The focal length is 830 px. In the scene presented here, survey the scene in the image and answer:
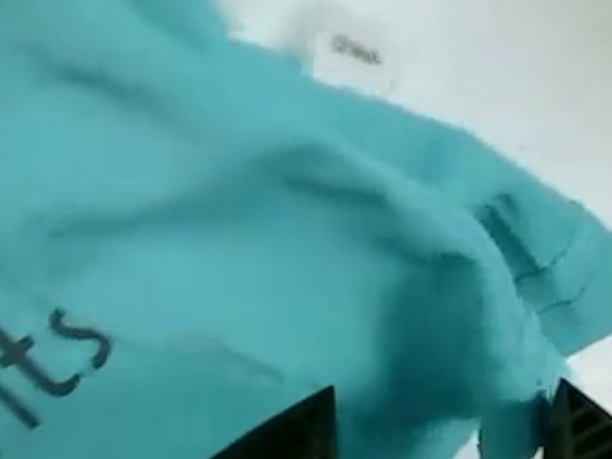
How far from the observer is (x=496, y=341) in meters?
0.134

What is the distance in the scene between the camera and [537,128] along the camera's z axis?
154mm

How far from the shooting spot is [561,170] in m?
0.157

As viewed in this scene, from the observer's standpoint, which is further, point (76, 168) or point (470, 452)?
point (470, 452)

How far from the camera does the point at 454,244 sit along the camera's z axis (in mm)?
136

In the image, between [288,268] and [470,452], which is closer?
[288,268]

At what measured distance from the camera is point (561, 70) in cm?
15.0

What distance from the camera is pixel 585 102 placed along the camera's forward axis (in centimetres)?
15.2

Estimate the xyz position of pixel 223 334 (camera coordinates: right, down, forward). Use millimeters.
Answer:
(-14, 19, 149)

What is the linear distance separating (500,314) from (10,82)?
0.278 ft

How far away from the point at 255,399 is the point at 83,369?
3.1 centimetres

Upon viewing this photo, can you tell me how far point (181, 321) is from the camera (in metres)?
0.149

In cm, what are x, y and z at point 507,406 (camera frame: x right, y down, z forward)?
(3.4, 3.0, 13.5)

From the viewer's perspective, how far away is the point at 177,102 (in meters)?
0.135

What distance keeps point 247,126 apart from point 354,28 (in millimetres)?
29

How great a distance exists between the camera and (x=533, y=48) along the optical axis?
0.149 meters

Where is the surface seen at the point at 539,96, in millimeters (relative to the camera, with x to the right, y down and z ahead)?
(43, -24, 152)

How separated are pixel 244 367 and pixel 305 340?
1.2cm

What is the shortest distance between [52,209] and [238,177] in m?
0.030

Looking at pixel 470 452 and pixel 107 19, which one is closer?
pixel 107 19
